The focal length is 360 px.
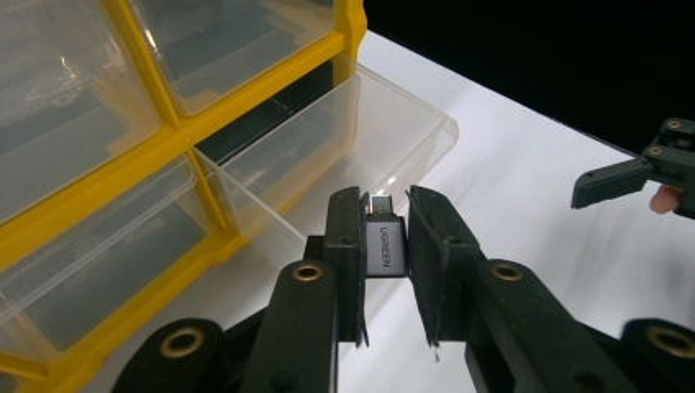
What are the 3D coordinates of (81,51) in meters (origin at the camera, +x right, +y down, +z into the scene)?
(-0.100, -0.055, 0.132)

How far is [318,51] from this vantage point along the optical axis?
0.217 m

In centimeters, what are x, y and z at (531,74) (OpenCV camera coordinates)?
(29.8, -19.8, 57.3)

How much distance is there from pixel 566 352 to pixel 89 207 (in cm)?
17.4

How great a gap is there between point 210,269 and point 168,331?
0.682 feet

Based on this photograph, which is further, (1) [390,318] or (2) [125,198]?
(1) [390,318]

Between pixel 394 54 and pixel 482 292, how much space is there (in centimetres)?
40.0

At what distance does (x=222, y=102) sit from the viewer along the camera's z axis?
0.184m

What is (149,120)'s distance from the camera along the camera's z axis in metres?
0.161

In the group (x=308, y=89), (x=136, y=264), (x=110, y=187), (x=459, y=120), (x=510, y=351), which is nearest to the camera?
(x=510, y=351)

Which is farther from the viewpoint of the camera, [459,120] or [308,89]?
[459,120]

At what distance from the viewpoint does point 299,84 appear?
0.257 meters

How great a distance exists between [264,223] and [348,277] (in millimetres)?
113

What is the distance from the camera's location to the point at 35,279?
14.6 cm

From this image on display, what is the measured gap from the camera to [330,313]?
0.061 metres

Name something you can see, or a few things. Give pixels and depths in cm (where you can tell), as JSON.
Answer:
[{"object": "small silver metal adapter", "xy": [386, 244], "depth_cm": 9.1}, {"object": "clear plastic drawer", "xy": [345, 138]}]

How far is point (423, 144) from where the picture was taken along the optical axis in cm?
19.6

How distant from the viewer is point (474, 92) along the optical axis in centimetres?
38.7
